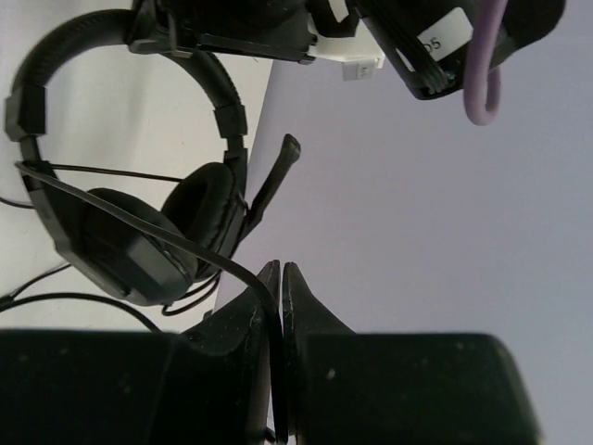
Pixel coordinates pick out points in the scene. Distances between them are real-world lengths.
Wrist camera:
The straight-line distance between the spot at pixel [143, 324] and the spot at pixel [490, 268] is 57.9 cm.
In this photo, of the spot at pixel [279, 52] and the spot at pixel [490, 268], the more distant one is the spot at pixel [490, 268].
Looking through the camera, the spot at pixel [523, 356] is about 59.7 cm away.
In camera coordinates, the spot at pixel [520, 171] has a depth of 58.3 cm.
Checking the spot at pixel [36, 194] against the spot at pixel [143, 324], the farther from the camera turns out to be the spot at pixel [143, 324].
